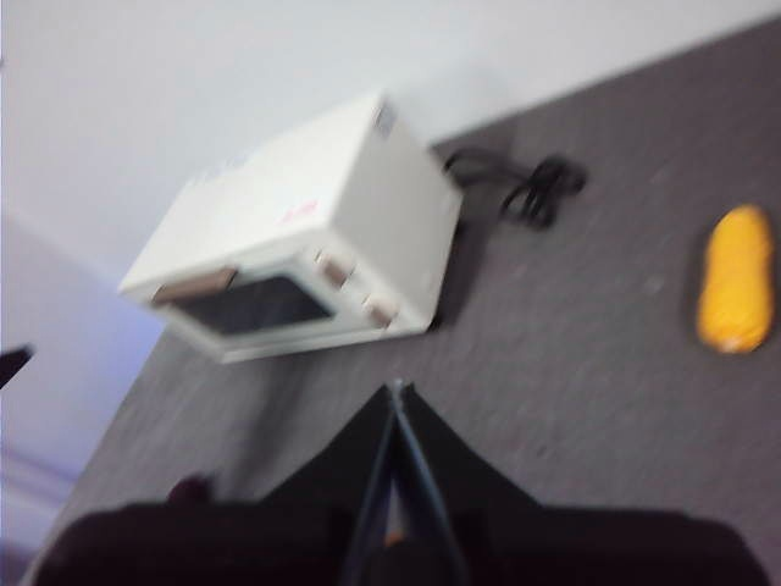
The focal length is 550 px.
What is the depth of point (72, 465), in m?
1.416
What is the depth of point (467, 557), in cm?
6.6
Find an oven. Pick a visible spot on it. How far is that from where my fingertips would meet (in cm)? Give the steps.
Where the fingertips would meet: pixel (399, 397), depth ≈ 13.4 cm
Oven: pixel (306, 232), depth ≈ 49.0 cm
Ahead = object depth − fingertip depth = 49.0 − 13.4 = 35.6 cm
Right of the fingertips ≈ -8.3 cm
Down from the fingertips ≈ -7.8 cm
Straight-line distance = √(ahead² + right² + down²) = √(35.6² + (-8.3)² + (-7.8)²) = 37.4 cm
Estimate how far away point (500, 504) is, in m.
0.079
